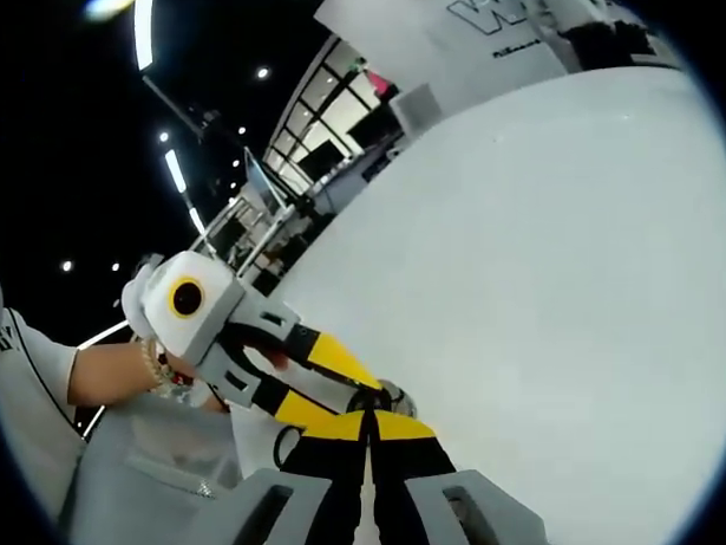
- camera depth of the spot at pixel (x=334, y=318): 28 centimetres
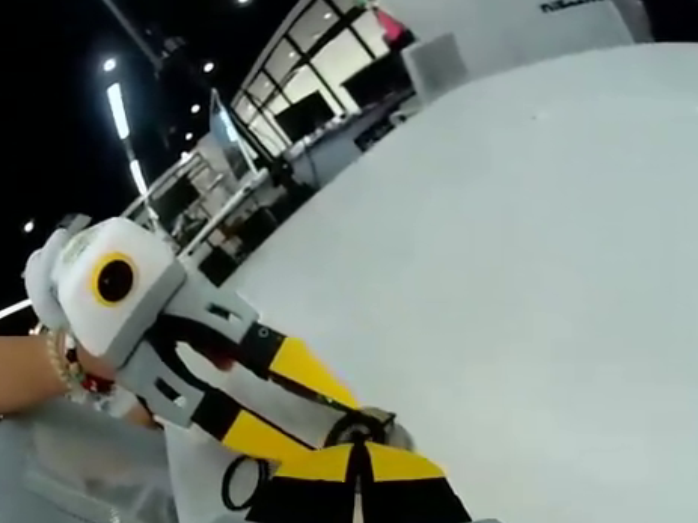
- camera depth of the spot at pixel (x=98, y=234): 13 centimetres
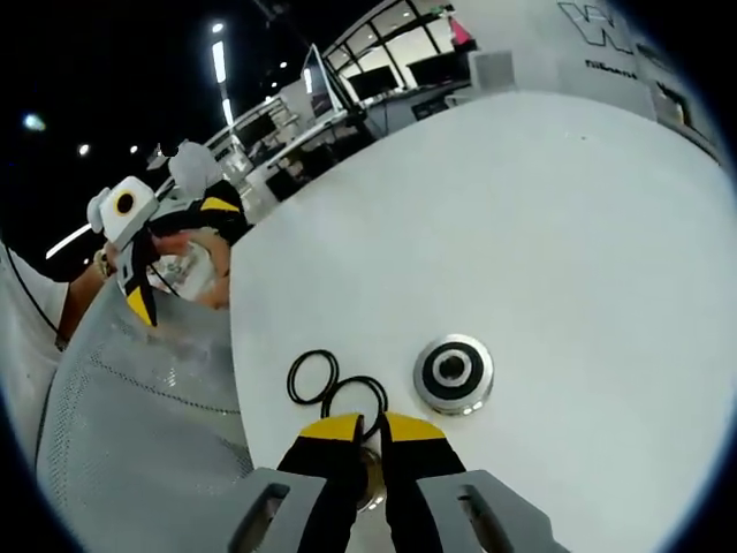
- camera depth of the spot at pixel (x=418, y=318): 16 centimetres
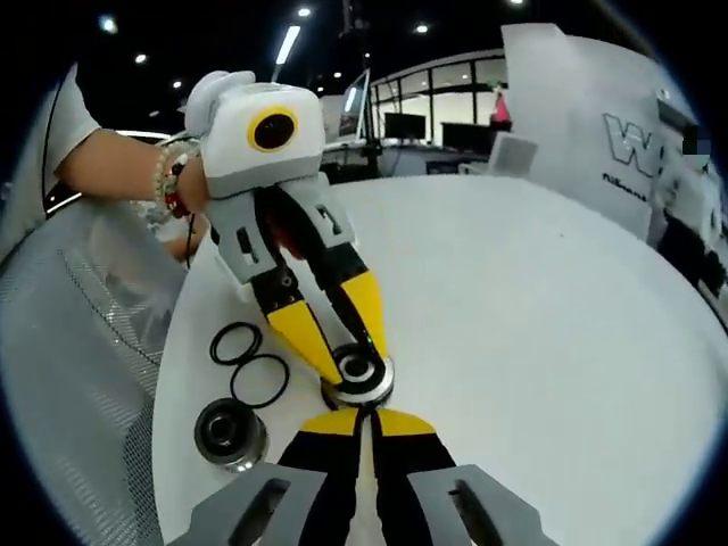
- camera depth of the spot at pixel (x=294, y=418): 12 centimetres
